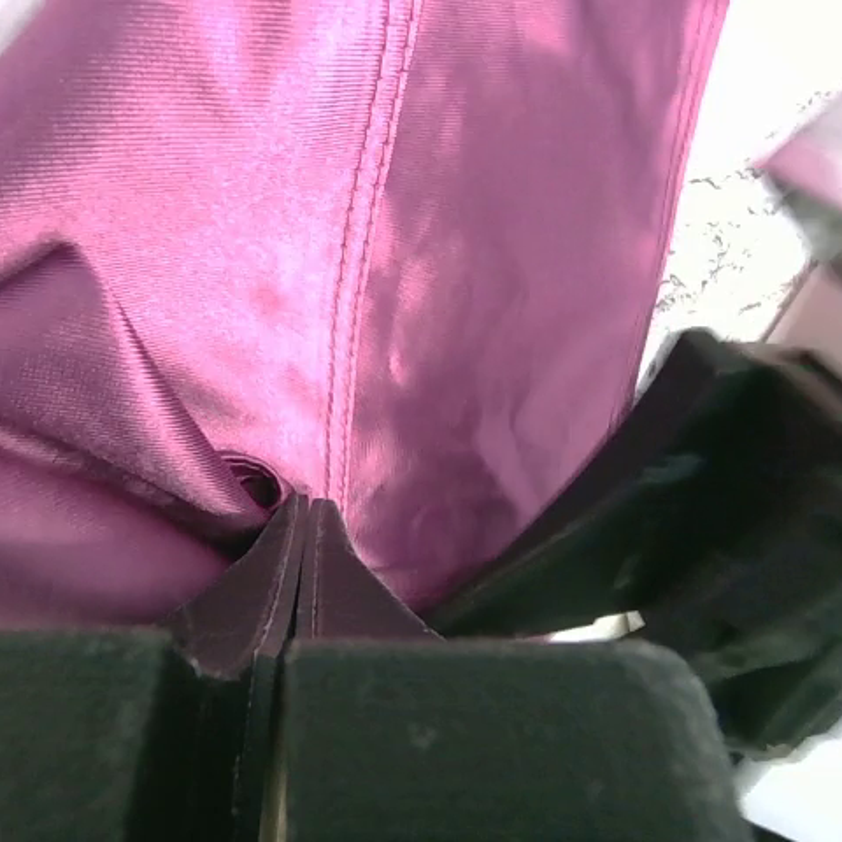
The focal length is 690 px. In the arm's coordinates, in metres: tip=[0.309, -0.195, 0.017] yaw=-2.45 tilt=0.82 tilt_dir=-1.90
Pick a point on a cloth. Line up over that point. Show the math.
Cloth: pixel (218, 258)
Going straight down, the gripper lands at: (294, 506)
Offset right in the image ≈ -0.013 m
Offset up in the image ≈ 0.056 m
Image right, in the arm's axes = (cos(yaw), sin(yaw)) = (cos(-2.45), sin(-2.45)) = (-0.770, -0.638)
Image up, in the arm's axes = (-sin(yaw), cos(yaw)) = (0.638, -0.770)
Move = offset right × image right + offset up × image up = -0.013 × (-0.770, -0.638) + 0.056 × (0.638, -0.770) = (0.046, -0.035) m
Goal = tip + move = (0.309, -0.195) + (0.046, -0.035) = (0.355, -0.230) m
Length of the move = √(0.046² + (-0.035)²) = 0.058 m
Lined up before the move (within 0.02 m)? 0.058 ≥ 0.02, so no
